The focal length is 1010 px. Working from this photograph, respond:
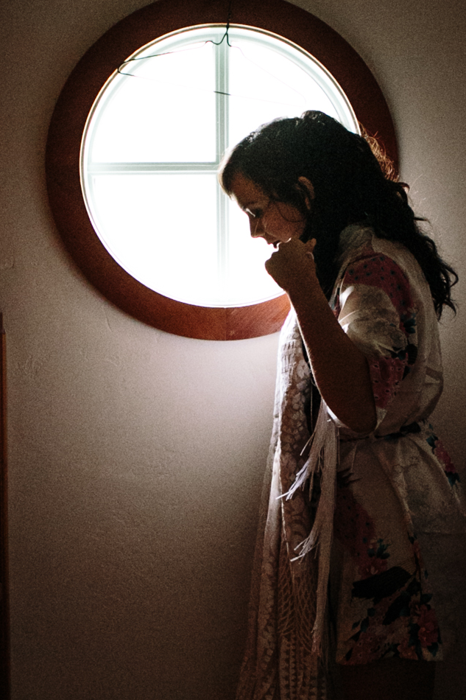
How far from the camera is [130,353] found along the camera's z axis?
2.07 m

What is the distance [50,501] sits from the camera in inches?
82.1

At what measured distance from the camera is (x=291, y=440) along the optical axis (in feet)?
5.94

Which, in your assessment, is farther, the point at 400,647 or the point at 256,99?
the point at 256,99

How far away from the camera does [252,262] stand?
224cm

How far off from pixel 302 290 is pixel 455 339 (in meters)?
0.67

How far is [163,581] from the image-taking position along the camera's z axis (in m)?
2.11

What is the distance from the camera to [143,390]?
208 cm

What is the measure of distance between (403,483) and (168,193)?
88 cm

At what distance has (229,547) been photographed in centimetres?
211

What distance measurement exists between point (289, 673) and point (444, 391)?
675 mm

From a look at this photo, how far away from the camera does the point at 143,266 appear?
7.24 ft

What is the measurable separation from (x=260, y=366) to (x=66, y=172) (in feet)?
1.83

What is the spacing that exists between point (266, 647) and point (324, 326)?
67 cm

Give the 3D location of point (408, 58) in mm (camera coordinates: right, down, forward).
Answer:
(356, -592, 2090)

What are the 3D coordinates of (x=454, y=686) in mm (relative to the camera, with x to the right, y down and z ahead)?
(465, 708, 2149)

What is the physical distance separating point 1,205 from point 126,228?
0.96 feet

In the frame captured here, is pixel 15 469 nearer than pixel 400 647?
No

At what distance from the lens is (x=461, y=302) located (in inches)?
83.8

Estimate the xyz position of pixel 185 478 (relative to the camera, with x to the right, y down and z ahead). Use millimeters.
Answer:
(-99, 267, 2098)

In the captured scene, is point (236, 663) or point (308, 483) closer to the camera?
point (308, 483)
